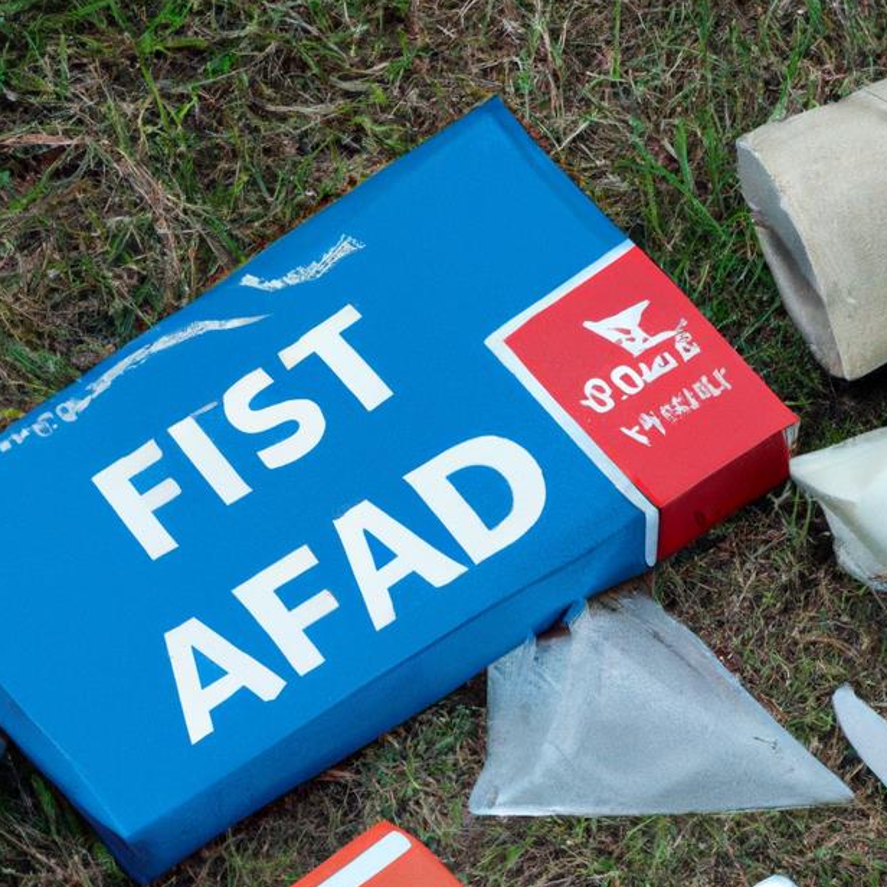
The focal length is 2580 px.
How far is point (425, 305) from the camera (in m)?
0.625
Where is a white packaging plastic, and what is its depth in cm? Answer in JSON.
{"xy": [632, 726], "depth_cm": 64.0}
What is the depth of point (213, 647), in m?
0.607
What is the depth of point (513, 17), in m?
0.674
